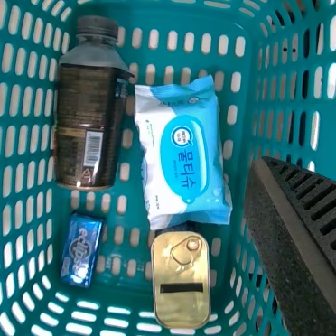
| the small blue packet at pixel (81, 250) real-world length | 7.6 centimeters. |
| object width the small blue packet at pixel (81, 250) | 3.5 centimeters. |
